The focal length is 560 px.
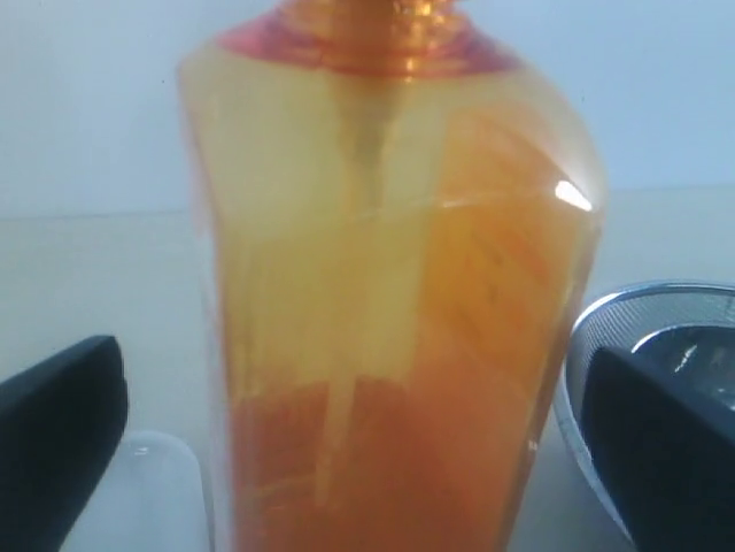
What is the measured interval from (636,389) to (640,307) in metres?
0.201

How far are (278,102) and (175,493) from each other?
0.962 feet

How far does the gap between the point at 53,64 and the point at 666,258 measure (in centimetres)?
48.7

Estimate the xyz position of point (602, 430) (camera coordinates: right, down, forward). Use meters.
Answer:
(0.040, 0.031, 0.097)

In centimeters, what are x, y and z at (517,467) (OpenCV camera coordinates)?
(7.6, 10.7, 28.2)

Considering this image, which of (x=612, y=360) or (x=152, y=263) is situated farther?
(x=152, y=263)

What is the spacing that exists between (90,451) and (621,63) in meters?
0.527

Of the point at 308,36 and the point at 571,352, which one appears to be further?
the point at 308,36

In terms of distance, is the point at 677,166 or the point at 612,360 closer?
the point at 612,360

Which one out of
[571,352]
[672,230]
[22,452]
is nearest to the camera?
[22,452]

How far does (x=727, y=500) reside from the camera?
7.3cm

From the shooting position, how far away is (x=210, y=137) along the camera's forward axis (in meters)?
0.436

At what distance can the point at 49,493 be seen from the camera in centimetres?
8.4

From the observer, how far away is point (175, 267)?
0.421m

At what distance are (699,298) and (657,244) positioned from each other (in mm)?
207

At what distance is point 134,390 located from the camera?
307 mm

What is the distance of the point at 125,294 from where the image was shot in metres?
0.387

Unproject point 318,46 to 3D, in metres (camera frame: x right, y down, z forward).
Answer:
(-0.036, -0.161, 0.447)

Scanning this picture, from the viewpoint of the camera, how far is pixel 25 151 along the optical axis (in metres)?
0.442

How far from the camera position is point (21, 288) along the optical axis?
15.28 inches

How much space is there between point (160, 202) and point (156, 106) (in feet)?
0.280

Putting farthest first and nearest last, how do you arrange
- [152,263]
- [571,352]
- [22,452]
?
[152,263] > [571,352] > [22,452]

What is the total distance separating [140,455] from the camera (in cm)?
26.6
